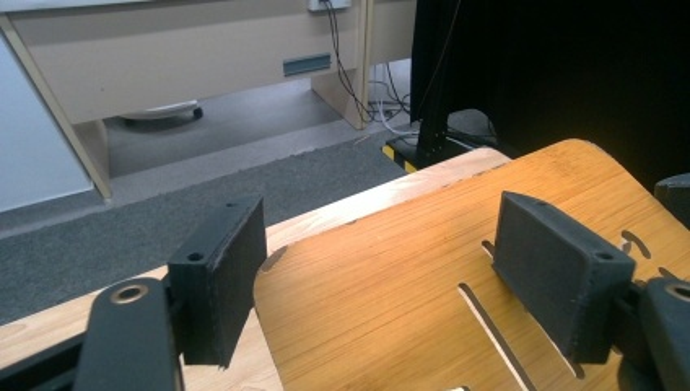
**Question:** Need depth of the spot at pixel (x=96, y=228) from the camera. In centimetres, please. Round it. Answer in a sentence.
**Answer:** The spot at pixel (x=96, y=228) lies at roughly 126 cm from the camera.

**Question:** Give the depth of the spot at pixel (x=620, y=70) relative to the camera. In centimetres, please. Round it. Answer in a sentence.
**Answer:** The distance from the camera to the spot at pixel (x=620, y=70) is 106 cm.

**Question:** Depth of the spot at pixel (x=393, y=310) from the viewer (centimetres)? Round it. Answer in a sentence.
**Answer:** The camera's distance to the spot at pixel (x=393, y=310) comes out to 8 cm.

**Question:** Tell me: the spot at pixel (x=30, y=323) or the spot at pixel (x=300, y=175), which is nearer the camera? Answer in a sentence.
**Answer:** Between the spot at pixel (x=30, y=323) and the spot at pixel (x=300, y=175), the one closer to the camera is the spot at pixel (x=30, y=323).

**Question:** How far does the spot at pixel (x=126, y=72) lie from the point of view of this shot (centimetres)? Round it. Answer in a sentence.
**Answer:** The z-distance from the camera to the spot at pixel (x=126, y=72) is 118 cm.

